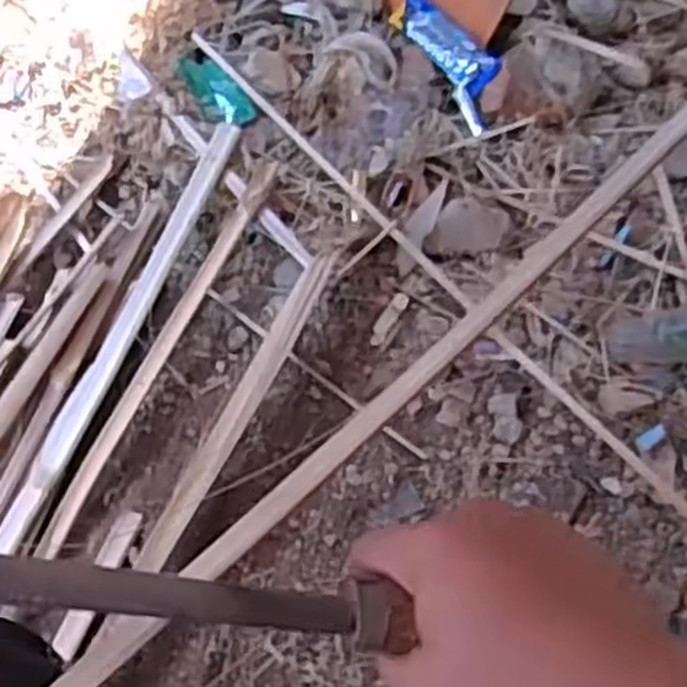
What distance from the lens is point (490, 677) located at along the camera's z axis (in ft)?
1.16

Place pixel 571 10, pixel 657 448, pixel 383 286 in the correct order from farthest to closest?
pixel 571 10 → pixel 383 286 → pixel 657 448

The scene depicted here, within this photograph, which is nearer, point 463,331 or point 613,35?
point 463,331

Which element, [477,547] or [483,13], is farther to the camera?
[483,13]

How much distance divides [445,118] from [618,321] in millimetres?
299

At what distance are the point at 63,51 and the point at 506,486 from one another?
0.74m

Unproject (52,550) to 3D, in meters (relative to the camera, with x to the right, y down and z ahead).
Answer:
(-0.263, 0.187, 0.822)

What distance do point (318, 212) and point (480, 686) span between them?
74.2 cm

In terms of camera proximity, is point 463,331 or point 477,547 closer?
point 477,547

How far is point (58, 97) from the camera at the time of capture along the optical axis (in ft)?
3.72

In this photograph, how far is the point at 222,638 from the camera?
0.80 meters

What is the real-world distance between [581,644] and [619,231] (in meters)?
0.76

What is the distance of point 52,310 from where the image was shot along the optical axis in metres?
0.96

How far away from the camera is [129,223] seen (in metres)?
1.05

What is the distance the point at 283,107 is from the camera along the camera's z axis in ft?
3.59

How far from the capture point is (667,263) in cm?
100.8

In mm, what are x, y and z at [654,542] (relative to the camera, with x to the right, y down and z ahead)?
(283, 183, 874)

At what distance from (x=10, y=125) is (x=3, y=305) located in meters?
0.27

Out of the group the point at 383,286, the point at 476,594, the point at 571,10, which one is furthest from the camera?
the point at 571,10

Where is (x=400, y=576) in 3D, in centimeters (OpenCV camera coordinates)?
(2.3, 9.5, 38.1)

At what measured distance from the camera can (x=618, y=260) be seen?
1.02 metres

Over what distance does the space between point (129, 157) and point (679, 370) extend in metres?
0.64

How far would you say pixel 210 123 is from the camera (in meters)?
1.09
